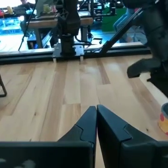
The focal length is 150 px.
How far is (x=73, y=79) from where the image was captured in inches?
18.20

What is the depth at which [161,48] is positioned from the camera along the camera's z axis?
0.279 meters

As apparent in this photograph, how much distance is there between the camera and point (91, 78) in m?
0.462

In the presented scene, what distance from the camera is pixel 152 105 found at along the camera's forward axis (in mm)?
338

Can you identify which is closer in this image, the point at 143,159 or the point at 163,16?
the point at 143,159

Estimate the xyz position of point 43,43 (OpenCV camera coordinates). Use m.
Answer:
(-0.510, -0.502, 1.879)

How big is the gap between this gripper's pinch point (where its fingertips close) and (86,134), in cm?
4.6

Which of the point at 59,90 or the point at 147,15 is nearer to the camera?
the point at 147,15

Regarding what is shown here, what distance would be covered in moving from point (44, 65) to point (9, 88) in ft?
0.568

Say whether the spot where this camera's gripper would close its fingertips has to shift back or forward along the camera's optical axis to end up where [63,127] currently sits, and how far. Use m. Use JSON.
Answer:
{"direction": "forward", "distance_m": 0.185}

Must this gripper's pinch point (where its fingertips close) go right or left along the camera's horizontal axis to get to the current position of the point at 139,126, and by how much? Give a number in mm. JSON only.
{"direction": "right", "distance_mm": 97}

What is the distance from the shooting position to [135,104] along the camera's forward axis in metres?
0.344

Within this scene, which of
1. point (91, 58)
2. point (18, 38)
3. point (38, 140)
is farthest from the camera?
point (18, 38)

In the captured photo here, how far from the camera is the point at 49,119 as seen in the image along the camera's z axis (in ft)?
1.037

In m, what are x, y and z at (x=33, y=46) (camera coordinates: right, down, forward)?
(-0.765, -0.578, 2.291)

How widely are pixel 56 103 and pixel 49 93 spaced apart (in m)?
0.053

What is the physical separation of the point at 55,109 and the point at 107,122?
0.280 meters

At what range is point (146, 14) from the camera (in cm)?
30.0

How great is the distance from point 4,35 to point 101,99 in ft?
14.058

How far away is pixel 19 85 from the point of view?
0.447m

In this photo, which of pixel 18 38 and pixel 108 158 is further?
pixel 18 38

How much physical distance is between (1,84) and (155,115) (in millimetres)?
372

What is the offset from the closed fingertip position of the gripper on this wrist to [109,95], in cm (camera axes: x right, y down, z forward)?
(5.6, 0.8, 27.3)

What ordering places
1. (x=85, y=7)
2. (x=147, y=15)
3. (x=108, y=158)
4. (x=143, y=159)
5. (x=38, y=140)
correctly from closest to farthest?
(x=143, y=159) < (x=108, y=158) < (x=38, y=140) < (x=147, y=15) < (x=85, y=7)

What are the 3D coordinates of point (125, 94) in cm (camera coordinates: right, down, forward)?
(10.5, 2.7, 38.1)

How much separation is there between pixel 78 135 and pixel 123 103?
30.4 centimetres

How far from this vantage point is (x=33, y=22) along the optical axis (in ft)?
5.533
